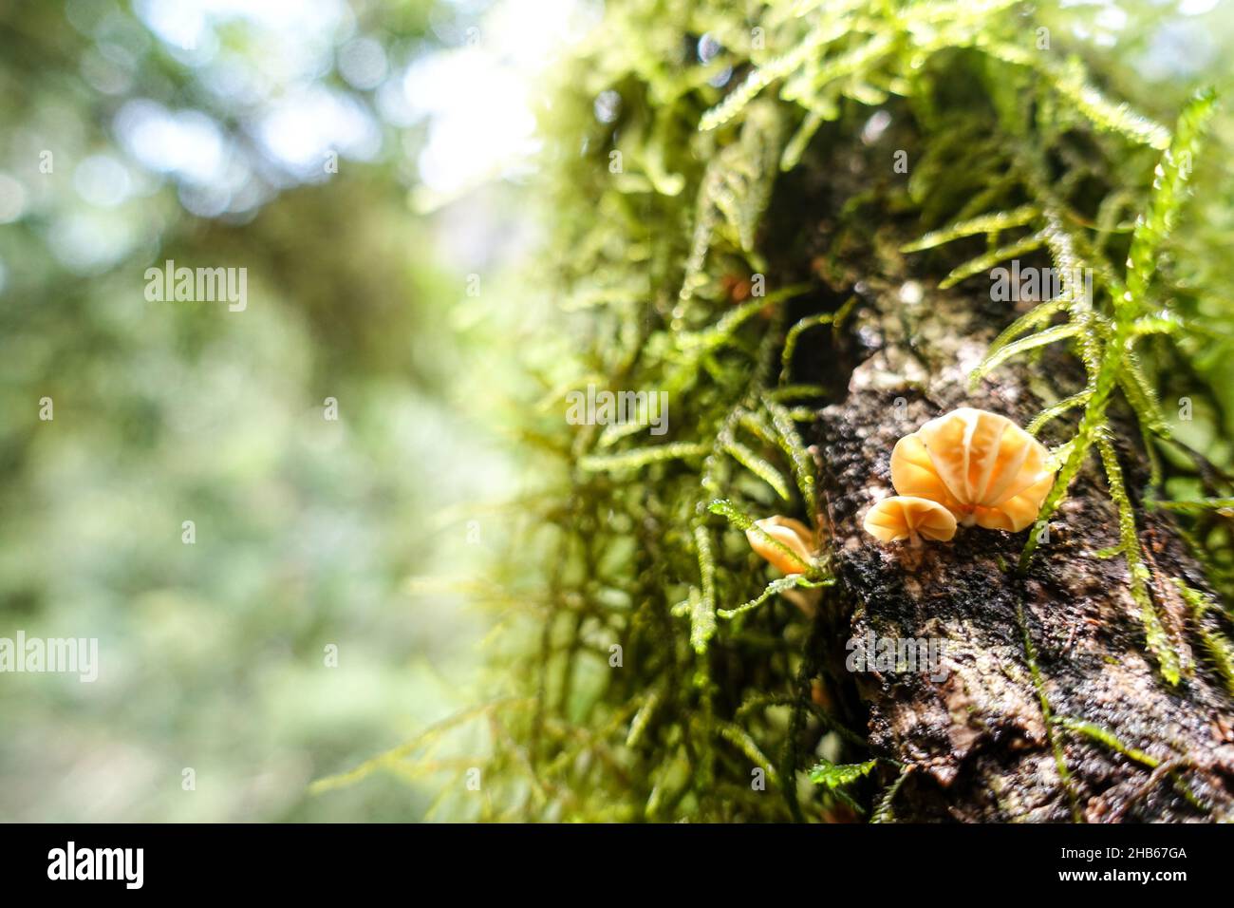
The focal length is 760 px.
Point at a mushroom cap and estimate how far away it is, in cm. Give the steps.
Location: (975, 468)
Edges: (895, 447), (1049, 488)
Span in pixels = √((1049 - 895)² + (488 - 447)²) = 159 px
Physical span ≈ 1.4 cm
Distance = focal length × physical span / span in pixels = 760 × 1.4 / 159 = 6.7 cm
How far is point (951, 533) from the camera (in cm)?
6.8
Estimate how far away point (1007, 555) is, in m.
0.07
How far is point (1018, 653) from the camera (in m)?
0.06
